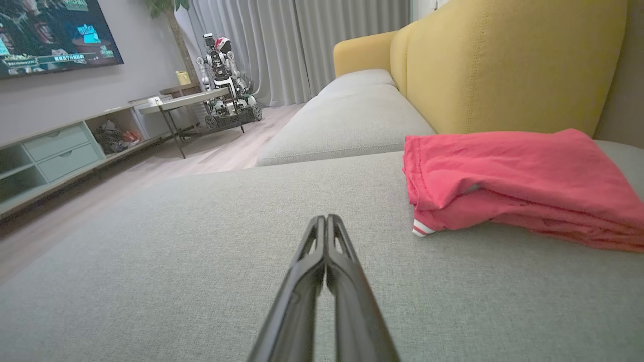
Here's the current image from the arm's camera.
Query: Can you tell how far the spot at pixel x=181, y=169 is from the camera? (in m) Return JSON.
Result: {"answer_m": 1.88}
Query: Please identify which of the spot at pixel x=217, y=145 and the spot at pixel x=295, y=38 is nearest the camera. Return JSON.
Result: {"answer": "spot at pixel x=217, y=145"}
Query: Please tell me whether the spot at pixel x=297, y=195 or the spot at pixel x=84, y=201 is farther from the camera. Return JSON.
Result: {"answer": "spot at pixel x=84, y=201"}
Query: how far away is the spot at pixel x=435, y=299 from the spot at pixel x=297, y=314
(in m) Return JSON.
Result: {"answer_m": 0.19}
